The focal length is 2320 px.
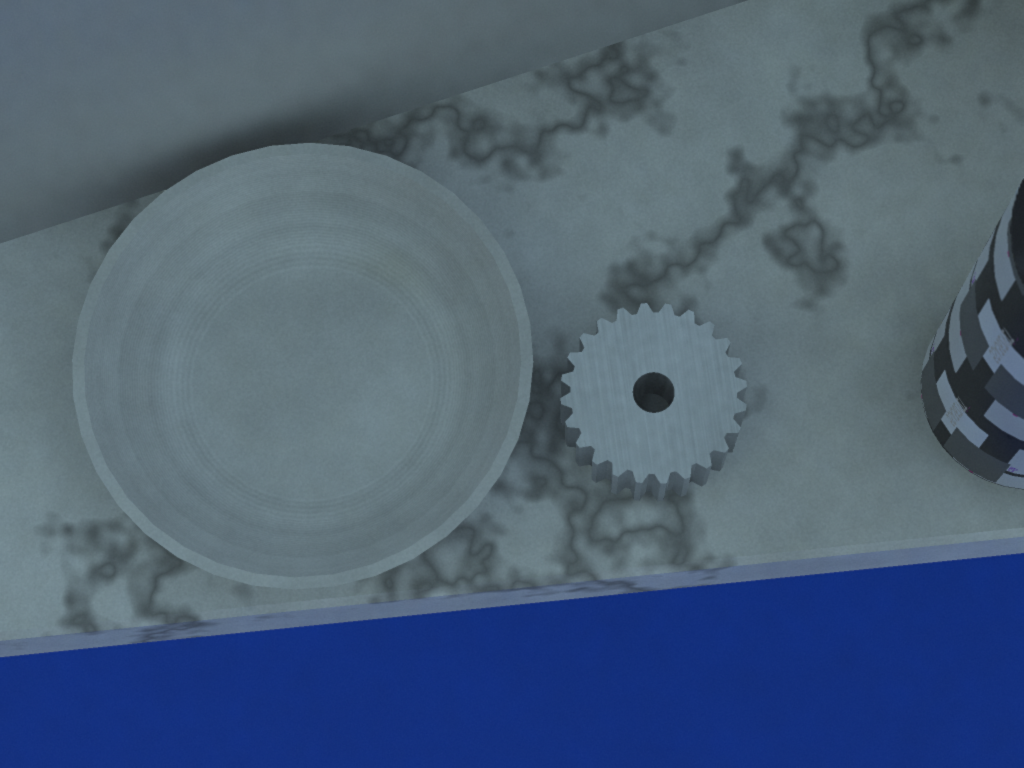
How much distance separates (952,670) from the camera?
144.9 cm

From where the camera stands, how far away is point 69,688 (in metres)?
1.459

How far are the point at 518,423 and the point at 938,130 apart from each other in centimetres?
14.3

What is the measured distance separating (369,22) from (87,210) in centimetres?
10.3

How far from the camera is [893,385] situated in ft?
1.973

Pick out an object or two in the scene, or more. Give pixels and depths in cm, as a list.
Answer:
- gear (666, 372): 58.1 cm

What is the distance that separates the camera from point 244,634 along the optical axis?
146.5 cm

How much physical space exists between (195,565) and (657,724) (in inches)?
35.79

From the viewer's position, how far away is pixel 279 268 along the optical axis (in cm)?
60.8

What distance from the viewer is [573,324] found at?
0.607 m

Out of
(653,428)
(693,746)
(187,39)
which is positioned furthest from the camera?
(693,746)

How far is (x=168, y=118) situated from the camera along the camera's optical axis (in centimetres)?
57.6

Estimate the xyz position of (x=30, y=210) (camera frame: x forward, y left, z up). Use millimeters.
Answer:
(602, 125, 45)

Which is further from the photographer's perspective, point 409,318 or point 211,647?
point 211,647

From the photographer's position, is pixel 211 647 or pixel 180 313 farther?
pixel 211 647

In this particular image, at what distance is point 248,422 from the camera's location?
0.599m

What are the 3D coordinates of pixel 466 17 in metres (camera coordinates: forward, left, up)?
(0.578, 0.011, 0.091)

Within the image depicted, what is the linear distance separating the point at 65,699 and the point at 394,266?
917mm
